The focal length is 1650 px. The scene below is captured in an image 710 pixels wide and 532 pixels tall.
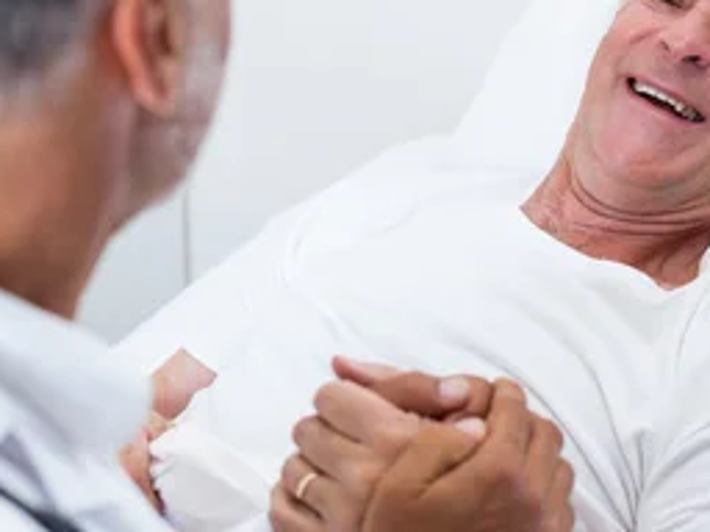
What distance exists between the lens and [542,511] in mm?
1050

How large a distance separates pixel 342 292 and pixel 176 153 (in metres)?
0.70

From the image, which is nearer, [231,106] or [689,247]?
[689,247]

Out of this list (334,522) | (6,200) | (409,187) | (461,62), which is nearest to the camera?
(6,200)

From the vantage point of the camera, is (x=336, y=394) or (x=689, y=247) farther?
(x=689, y=247)

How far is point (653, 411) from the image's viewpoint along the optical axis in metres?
1.38

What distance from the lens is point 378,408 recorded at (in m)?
1.09

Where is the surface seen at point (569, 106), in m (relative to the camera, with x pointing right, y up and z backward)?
(0.23, 0.17, -1.80)

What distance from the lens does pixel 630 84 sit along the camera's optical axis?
1561 millimetres

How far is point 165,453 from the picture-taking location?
4.45ft

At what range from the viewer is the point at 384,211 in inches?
66.5

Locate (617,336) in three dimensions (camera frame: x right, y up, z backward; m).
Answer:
(0.23, -0.06, -1.45)

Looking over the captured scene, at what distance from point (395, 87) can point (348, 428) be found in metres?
1.20

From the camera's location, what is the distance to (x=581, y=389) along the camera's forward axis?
1.41 m

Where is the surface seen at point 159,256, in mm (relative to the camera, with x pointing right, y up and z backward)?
(-310, 16, -2620)

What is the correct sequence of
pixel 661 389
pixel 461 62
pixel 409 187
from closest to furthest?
pixel 661 389 < pixel 409 187 < pixel 461 62

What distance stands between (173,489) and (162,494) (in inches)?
0.5

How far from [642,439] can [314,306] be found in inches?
13.2

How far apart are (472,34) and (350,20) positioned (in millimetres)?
219

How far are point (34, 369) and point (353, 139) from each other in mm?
1536

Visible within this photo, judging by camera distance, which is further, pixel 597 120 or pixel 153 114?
pixel 597 120

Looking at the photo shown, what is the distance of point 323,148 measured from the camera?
2.38 metres

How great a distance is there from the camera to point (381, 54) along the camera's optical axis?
7.35 feet
